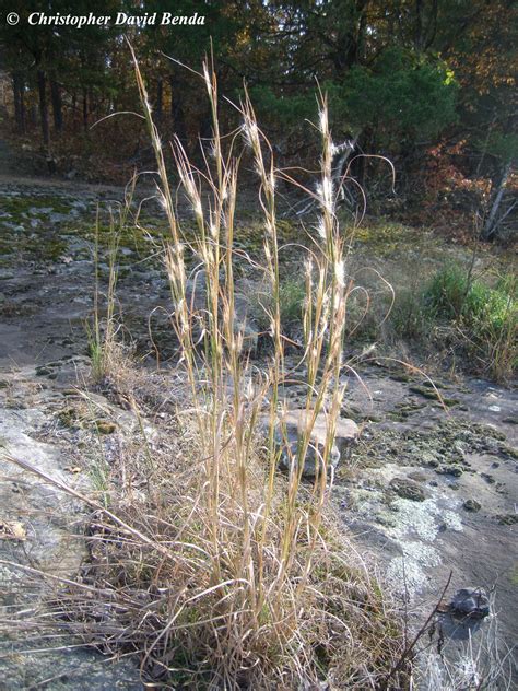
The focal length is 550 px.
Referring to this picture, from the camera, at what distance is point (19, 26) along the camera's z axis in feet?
26.0

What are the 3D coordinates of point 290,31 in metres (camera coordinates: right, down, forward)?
(0.46, -4.69, 8.15)

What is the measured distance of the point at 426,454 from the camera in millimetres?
2508

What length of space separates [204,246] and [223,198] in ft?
0.38

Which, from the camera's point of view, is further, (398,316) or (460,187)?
(460,187)

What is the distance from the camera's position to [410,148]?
9.38m

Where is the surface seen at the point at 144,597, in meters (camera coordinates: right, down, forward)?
(-0.28, 0.61, 1.33)

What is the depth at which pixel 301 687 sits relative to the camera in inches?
46.8

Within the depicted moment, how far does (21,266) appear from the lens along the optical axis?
15.9 feet

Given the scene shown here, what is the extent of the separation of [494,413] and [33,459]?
2.34 m

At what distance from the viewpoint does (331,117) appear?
7020 mm

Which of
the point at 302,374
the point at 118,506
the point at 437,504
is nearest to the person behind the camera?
the point at 118,506

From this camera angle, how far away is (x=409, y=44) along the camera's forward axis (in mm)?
8531

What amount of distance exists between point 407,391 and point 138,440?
1690 mm

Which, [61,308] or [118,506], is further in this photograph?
[61,308]

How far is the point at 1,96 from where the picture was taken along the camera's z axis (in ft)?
55.2

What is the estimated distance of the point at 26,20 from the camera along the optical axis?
7.88 meters

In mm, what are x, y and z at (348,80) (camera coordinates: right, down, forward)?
(1175, -3496, 7207)

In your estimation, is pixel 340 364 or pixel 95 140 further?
pixel 95 140

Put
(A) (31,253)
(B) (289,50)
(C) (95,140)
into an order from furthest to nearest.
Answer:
(C) (95,140) > (B) (289,50) > (A) (31,253)

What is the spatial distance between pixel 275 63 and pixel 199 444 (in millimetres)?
8285

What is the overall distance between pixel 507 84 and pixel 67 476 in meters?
9.39

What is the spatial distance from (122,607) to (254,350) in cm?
229
